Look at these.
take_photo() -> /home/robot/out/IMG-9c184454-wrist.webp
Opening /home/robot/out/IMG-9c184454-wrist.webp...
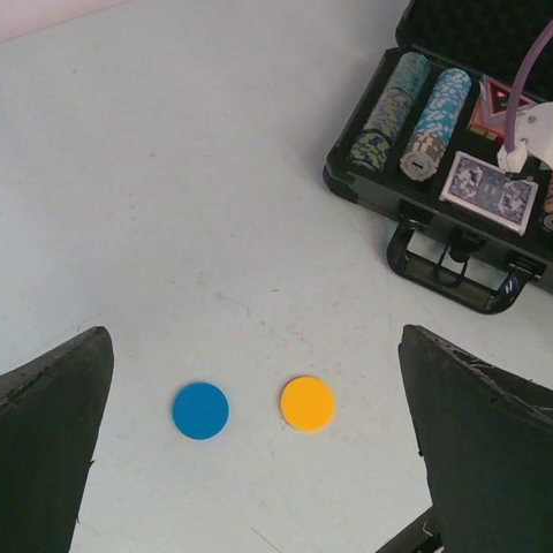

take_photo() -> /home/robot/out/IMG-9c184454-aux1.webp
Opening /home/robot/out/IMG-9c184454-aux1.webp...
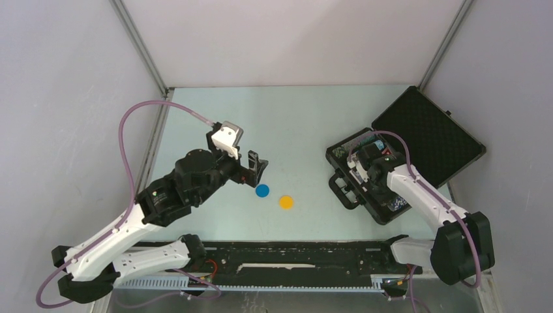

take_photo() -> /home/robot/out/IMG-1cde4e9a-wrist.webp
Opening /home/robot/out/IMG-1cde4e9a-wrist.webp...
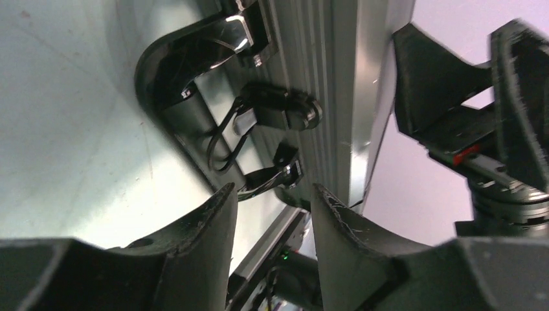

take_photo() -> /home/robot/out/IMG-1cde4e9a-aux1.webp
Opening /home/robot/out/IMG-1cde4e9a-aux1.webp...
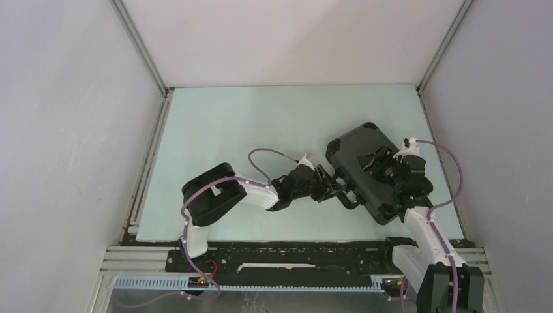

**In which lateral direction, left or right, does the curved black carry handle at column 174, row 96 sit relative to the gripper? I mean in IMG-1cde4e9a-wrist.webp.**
left

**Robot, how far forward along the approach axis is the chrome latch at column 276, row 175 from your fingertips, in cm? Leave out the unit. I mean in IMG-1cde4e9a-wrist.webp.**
4.2

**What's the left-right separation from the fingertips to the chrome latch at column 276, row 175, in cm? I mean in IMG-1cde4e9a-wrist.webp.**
0.2 to the right

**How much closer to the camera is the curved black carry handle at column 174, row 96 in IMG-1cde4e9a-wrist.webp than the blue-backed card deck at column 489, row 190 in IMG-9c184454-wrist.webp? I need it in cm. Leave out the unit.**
38.3

